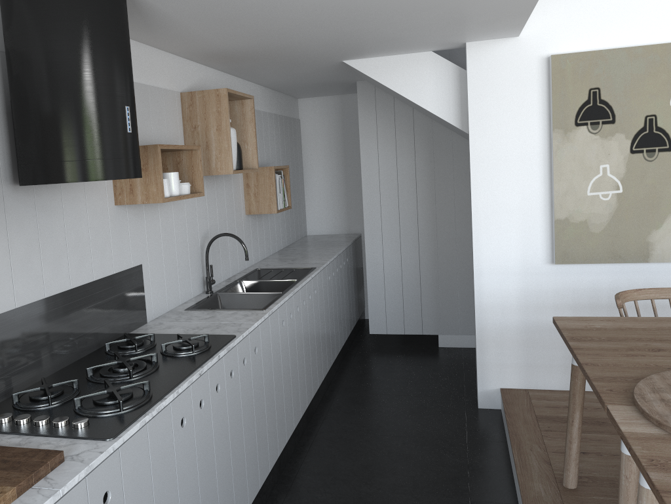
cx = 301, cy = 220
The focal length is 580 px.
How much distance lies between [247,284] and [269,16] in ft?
6.03

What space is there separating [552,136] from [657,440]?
2296 millimetres

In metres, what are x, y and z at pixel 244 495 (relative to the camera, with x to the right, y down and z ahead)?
(-0.25, 1.20, 2.54)

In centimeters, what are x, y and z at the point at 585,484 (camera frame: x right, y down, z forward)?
(126, 116, 256)

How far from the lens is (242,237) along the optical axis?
4.21m

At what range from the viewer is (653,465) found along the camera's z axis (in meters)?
1.32

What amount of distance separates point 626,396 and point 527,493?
3.48 ft

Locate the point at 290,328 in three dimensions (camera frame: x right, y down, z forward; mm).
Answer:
(-64, 614, 3312)

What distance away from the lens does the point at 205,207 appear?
3.61m

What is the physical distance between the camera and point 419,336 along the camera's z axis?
528 centimetres

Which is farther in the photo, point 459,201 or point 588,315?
point 459,201

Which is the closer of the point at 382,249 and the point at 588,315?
the point at 588,315

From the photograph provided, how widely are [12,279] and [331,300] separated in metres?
2.72

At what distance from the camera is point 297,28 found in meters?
2.85

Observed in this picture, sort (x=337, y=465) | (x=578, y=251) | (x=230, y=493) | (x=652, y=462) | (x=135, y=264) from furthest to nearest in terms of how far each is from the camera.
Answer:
(x=578, y=251)
(x=337, y=465)
(x=135, y=264)
(x=230, y=493)
(x=652, y=462)

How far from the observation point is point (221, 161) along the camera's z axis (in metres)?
3.31

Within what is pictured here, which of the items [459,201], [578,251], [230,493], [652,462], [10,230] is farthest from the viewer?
[459,201]

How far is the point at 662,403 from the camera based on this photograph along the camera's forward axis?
1593mm

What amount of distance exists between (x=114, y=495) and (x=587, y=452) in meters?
2.30

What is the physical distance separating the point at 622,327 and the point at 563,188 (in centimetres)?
125

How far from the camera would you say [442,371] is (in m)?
4.38

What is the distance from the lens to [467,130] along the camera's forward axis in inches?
146

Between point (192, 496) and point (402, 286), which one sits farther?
point (402, 286)
